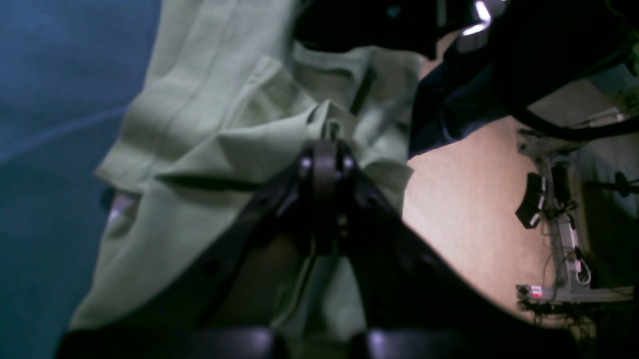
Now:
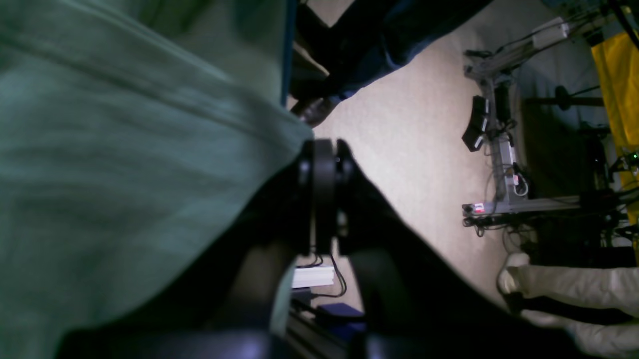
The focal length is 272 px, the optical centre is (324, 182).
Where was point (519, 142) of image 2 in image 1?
[581, 226]
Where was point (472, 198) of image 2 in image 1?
[528, 279]
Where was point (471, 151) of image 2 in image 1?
[526, 228]
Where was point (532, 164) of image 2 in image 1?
[595, 251]
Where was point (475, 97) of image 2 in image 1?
[530, 174]
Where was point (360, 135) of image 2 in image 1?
[410, 198]
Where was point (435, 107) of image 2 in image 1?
[487, 179]
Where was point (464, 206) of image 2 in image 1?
[518, 287]
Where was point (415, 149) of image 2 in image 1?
[464, 218]
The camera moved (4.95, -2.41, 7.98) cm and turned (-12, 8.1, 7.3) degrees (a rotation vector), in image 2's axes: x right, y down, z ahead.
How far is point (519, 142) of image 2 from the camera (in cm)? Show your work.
In image 1: (581, 226)
Lens distortion: small
With the camera's turn undone = (581, 226) rotated by (12, -8.1, -7.3) degrees = (516, 140)
Shift in x = 516 - 519 = -3 px, too small to triangulate
Estimated depth ≈ 181.3 cm
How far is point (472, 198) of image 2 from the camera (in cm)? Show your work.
In image 1: (528, 279)
Lens distortion: small
With the camera's turn undone = (528, 279) rotated by (12, -8.1, -7.3) degrees = (473, 192)
Shift in y = 192 - 198 = -6 px, too small to triangulate
Estimated depth ≈ 150.5 cm
